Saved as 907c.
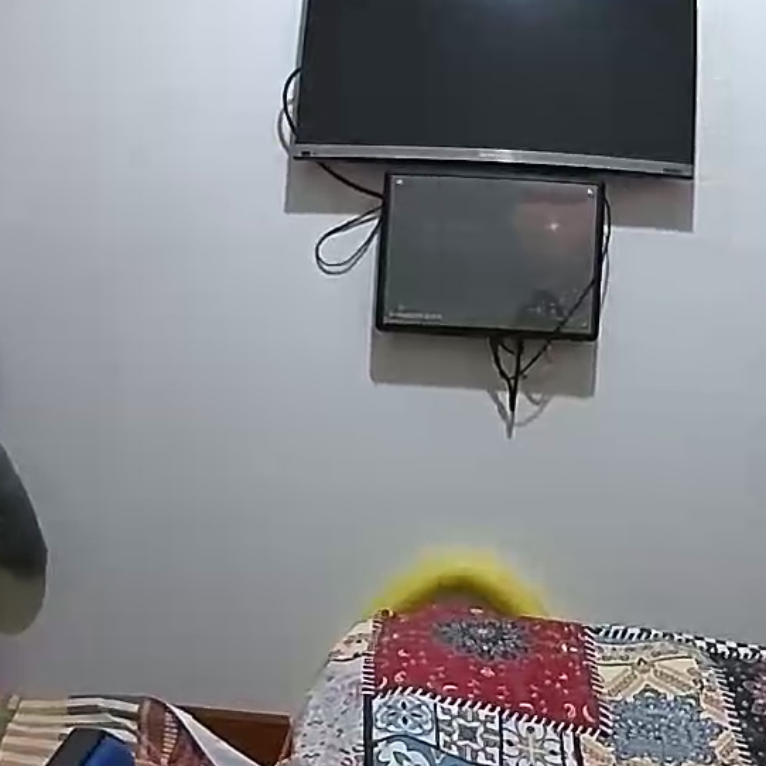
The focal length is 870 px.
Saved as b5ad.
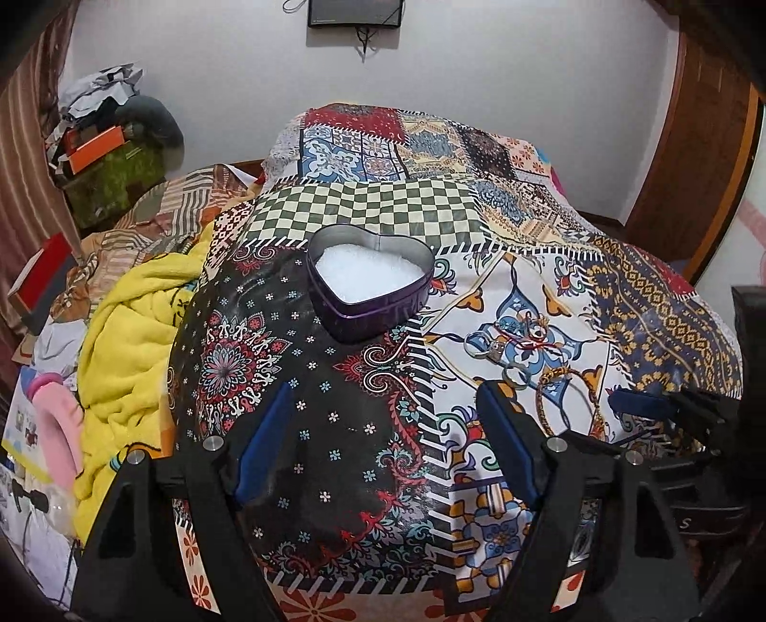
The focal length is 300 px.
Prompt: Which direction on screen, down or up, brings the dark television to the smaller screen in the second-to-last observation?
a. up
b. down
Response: b

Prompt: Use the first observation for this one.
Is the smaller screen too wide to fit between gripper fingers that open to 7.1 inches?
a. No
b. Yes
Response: b

